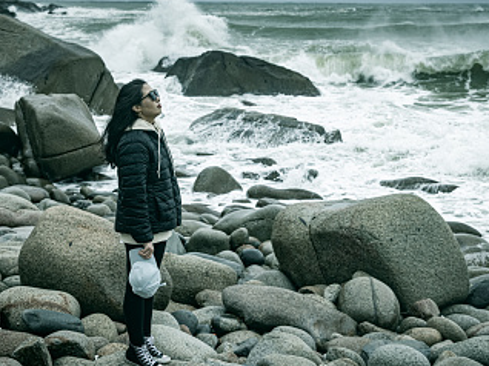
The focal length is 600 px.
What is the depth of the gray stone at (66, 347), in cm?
365.5
